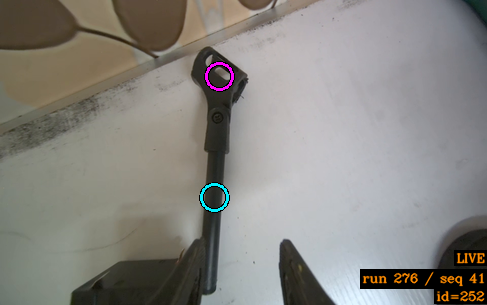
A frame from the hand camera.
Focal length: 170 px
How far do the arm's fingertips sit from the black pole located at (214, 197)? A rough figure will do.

Approximately 6 cm

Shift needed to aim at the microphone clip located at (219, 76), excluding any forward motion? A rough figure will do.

Left: 2 cm, then up: 8 cm

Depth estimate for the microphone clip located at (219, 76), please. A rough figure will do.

Approximately 16 cm

